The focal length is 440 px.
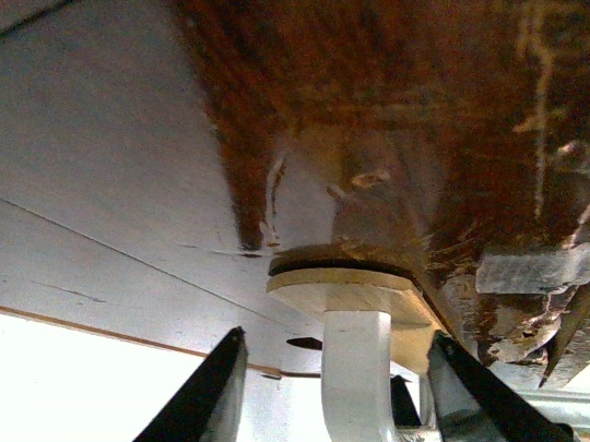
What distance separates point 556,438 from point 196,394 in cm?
5.9

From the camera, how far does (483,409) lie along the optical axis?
0.073 metres

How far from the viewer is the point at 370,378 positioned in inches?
3.88

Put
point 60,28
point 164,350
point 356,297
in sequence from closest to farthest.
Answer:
point 60,28 < point 356,297 < point 164,350

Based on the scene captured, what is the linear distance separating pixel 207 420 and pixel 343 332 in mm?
43

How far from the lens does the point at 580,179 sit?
0.192ft

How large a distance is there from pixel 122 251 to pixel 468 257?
66 millimetres

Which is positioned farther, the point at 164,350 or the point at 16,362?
the point at 164,350

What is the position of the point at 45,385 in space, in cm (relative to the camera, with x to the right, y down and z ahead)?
(-10.1, 6.6, 17.0)

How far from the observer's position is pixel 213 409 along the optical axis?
71 mm

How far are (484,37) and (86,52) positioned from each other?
1.50 inches

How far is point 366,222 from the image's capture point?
70mm

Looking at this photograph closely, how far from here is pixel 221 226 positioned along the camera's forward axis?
75mm

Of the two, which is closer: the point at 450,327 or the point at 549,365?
the point at 450,327

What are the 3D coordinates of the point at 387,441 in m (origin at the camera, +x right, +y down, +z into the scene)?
(0.021, 0.051, 0.099)

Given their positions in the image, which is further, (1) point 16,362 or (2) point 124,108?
(1) point 16,362

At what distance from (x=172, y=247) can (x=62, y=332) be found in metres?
0.129

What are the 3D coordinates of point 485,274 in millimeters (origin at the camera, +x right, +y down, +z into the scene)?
(38, 11, 86)

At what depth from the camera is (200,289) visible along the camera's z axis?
4.31 inches

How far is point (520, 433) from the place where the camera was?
0.067m

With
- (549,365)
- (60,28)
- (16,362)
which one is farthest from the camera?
(549,365)

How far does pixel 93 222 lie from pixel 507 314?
103 mm

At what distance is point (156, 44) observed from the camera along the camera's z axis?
0.139 feet
